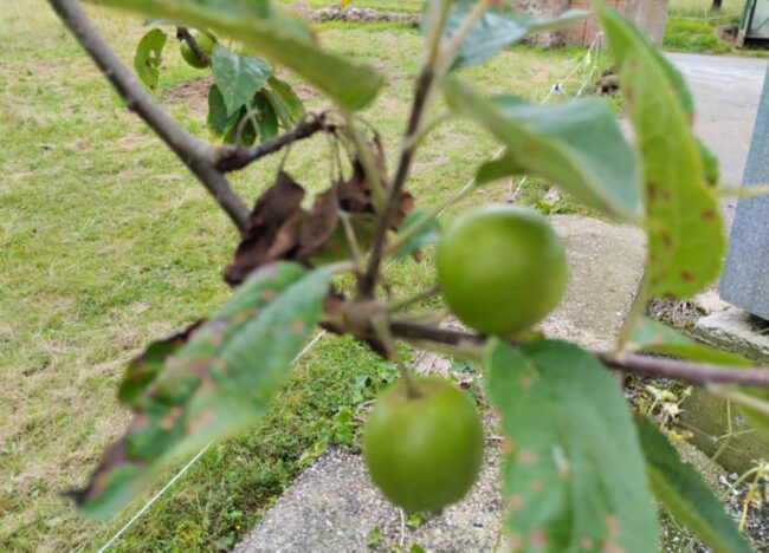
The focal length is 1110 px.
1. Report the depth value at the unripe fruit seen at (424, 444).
28.6 cm
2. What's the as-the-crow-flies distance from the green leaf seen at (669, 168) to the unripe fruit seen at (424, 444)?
9.3 cm
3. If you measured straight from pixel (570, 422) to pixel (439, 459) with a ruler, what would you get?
3.9 cm
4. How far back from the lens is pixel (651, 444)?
28.9 cm
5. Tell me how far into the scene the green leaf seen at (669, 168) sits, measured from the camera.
25.9 cm
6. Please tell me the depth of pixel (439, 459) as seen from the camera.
28.6 cm
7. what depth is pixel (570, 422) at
26.3 cm
